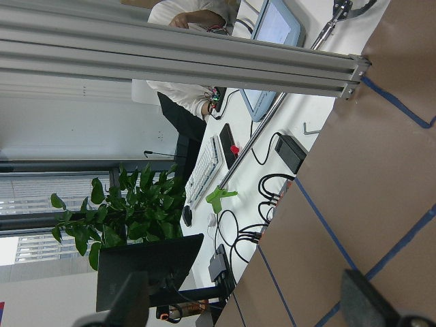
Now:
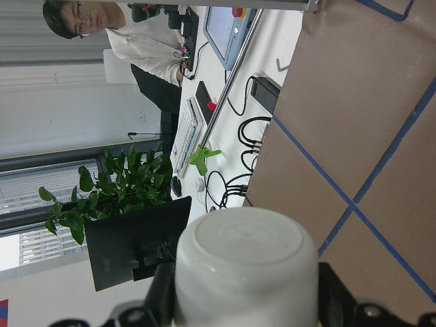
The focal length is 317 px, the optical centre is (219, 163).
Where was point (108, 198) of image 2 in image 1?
[116, 213]
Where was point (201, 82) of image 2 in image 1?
[226, 125]
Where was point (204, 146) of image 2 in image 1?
[222, 188]
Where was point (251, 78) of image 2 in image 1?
[276, 134]
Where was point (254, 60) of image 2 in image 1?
[282, 118]
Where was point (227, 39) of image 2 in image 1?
[258, 93]
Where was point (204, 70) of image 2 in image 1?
[231, 114]
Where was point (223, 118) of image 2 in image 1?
[244, 164]
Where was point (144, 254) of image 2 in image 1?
[149, 283]
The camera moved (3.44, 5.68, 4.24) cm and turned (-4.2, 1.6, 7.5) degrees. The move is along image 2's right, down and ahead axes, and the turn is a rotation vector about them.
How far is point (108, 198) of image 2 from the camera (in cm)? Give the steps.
In image 1: (116, 213)
Lens distortion: small
Without the rotation = (116, 213) rotated by (4.2, -1.6, -7.5) degrees = (113, 203)
Disparity in x = 113 - 108 = 5 px, too small to triangulate
Estimated depth ≈ 288.5 cm
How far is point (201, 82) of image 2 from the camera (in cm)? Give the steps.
In image 1: (226, 125)
Lens distortion: small
Without the rotation = (226, 125) rotated by (4.2, -1.6, -7.5) degrees = (211, 101)
Disparity in y = 101 - 82 = 19 px
Pixels from centre = 101 - 163 = -62 px
Depth = (focal length × move down - pixels from centre × move ahead) / disparity = (317 × 5.68 - (-62) × 4.24) / 19 = (1800.56 - (-262.88)) / 19 = 2063.44 / 19 = 108.6 cm
